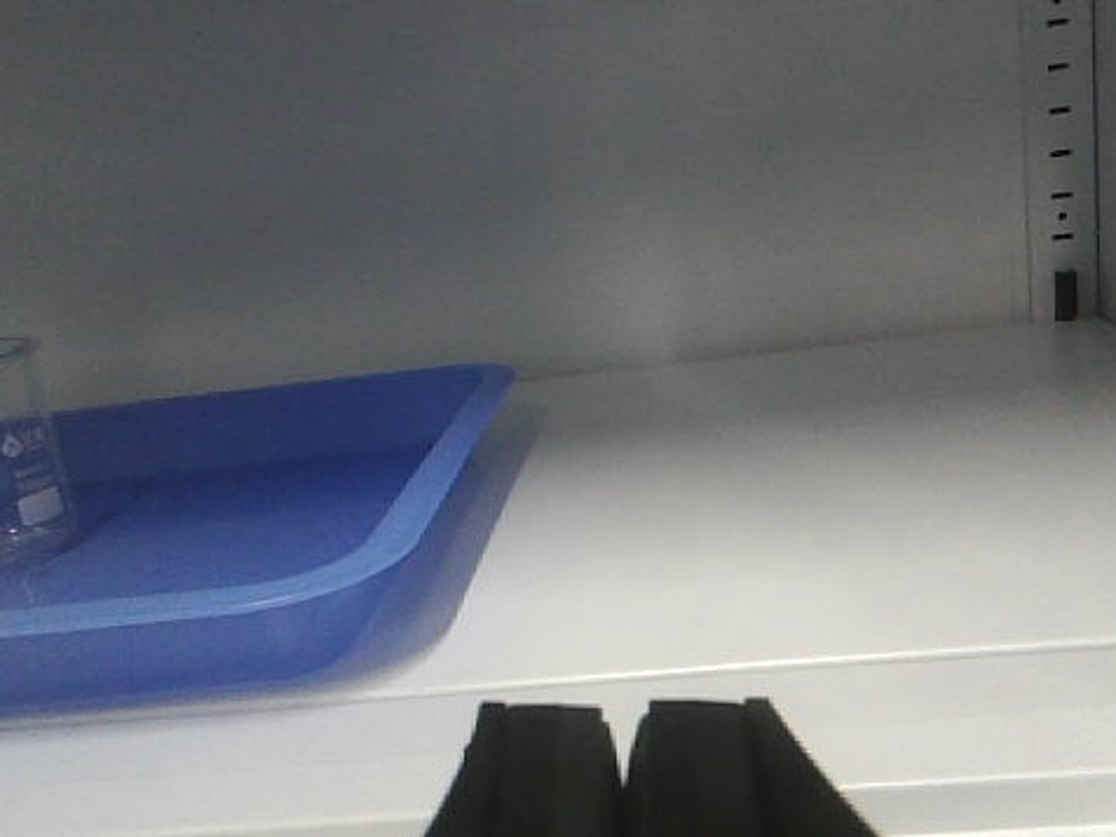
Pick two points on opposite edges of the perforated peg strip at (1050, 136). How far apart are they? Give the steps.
True size ≈ 3.0 cm
Endpoints: (1027, 137), (1092, 136)
Apparent size = √((1092 - 1027)² + (137 - 136)²) = 65 px
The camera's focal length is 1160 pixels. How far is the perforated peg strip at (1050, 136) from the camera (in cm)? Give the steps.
Depth = focal length × true size / apparent size = 1160 × 3.0 / 65 = 53.5 cm
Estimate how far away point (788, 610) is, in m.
0.296
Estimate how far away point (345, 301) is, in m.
0.617
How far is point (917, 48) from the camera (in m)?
0.559
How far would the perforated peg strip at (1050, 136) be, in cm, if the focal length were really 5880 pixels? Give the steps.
Depth = focal length × true size / apparent size = 5880 × 3.0 / 65 = 271.4 cm
